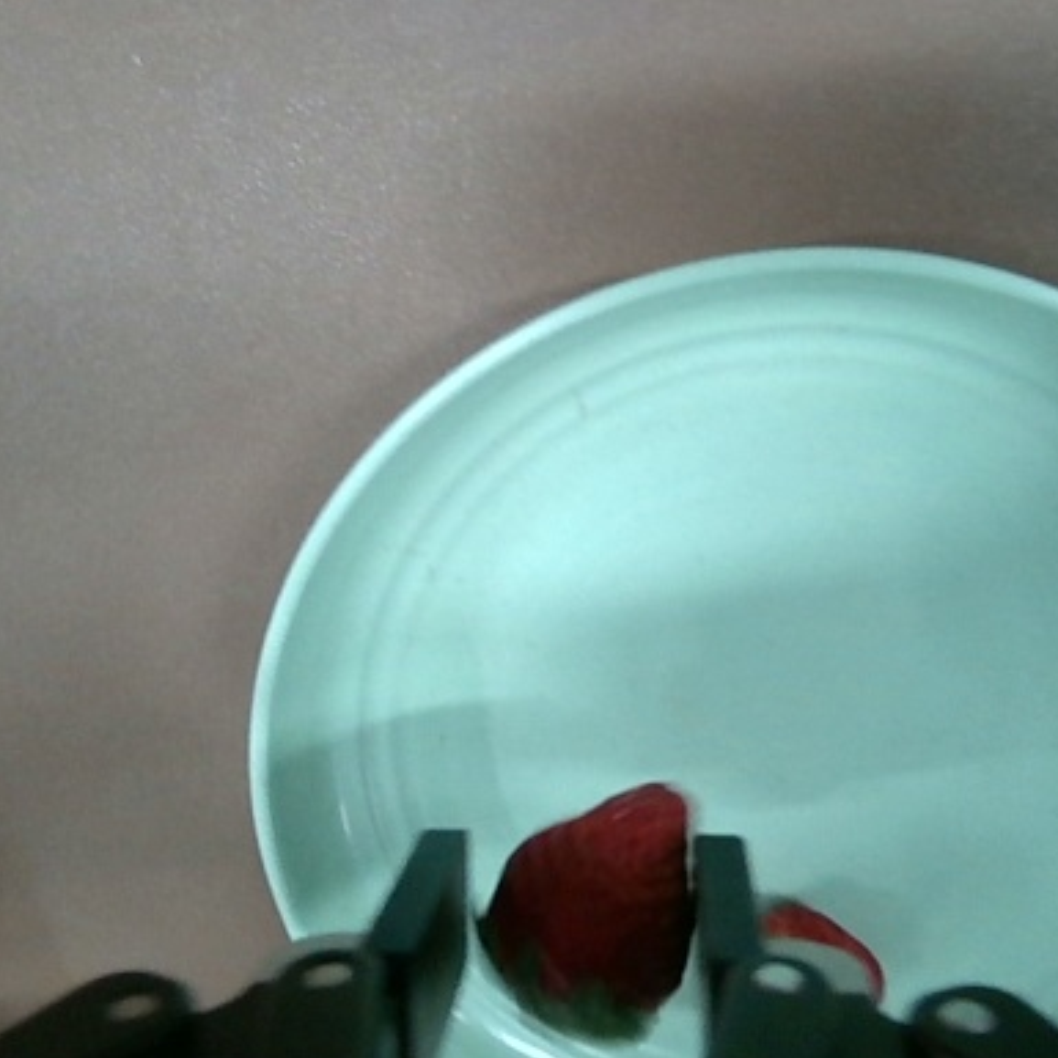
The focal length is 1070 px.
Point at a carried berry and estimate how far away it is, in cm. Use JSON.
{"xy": [592, 905], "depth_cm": 14.2}
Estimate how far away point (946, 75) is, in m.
0.176
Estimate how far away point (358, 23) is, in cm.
17.6
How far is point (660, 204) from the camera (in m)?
0.184
